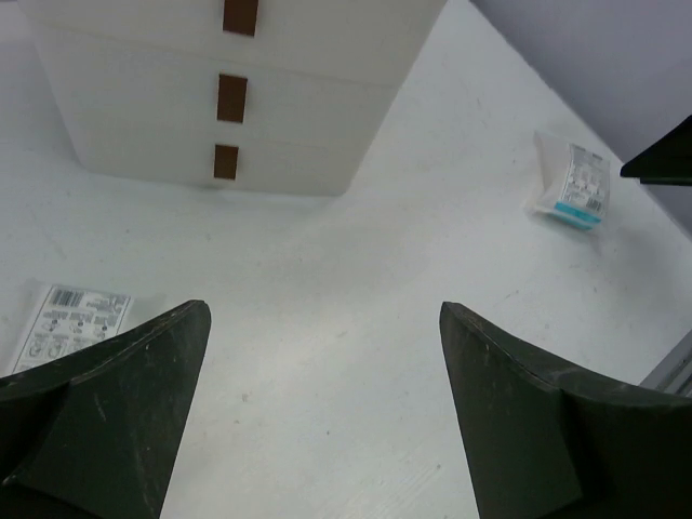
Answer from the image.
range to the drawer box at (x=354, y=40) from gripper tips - 22.3 cm
